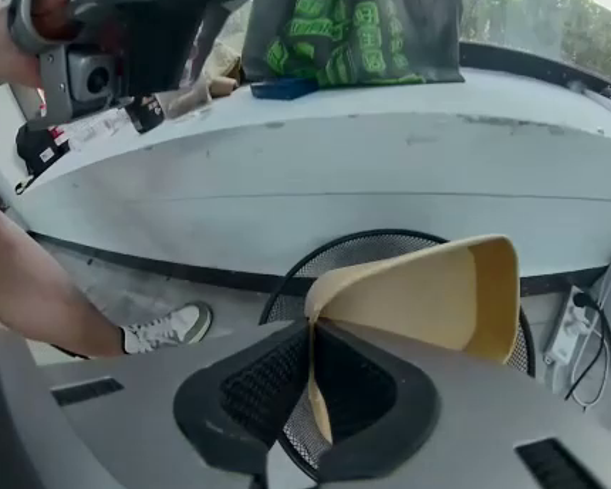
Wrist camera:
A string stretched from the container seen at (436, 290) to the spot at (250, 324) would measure 15.6 inches.
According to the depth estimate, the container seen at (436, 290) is 5.8 inches from the camera.
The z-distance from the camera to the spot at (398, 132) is 6.6 inches.
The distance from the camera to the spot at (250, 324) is 17.8 inches.
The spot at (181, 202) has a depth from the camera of 11.7 inches.
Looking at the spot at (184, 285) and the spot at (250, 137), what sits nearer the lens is the spot at (250, 137).
